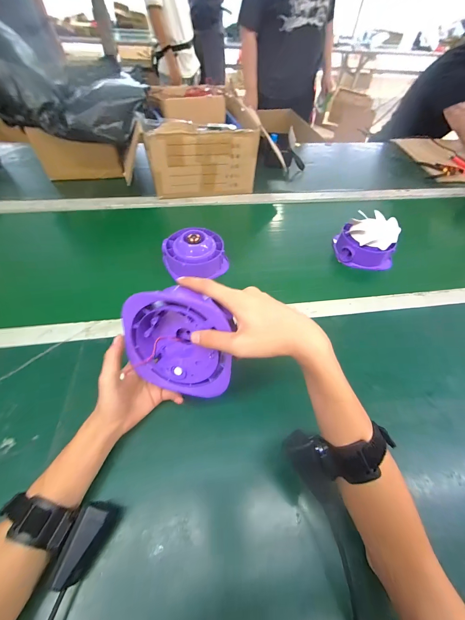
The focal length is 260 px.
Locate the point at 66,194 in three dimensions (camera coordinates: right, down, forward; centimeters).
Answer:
(-52.3, -36.4, 81.0)

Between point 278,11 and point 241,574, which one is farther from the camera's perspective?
point 278,11

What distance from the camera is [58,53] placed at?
169.6 centimetres

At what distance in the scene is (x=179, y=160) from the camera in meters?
0.68

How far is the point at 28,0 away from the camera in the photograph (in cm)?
148.2

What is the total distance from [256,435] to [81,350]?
32.3 centimetres

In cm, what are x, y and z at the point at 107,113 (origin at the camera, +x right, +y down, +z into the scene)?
(-30.6, -48.3, 63.1)

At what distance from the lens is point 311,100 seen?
1.46 meters

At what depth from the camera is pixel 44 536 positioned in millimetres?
262

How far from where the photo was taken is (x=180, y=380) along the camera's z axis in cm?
33.4

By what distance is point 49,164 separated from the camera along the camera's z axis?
74.9 cm

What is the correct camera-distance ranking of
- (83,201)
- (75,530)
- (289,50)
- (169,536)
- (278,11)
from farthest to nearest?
(289,50) > (278,11) > (83,201) > (169,536) > (75,530)

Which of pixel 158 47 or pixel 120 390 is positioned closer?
pixel 120 390

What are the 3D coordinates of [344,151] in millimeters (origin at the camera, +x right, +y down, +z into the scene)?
(428, -606, 981)

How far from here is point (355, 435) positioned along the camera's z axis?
253mm

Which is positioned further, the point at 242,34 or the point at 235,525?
the point at 242,34

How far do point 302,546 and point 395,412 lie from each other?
0.24 m

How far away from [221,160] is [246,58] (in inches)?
40.24

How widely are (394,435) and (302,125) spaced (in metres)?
1.60

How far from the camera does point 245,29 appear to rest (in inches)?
47.12

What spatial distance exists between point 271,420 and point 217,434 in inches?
3.14

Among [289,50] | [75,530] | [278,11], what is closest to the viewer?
[75,530]

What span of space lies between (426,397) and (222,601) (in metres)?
0.40
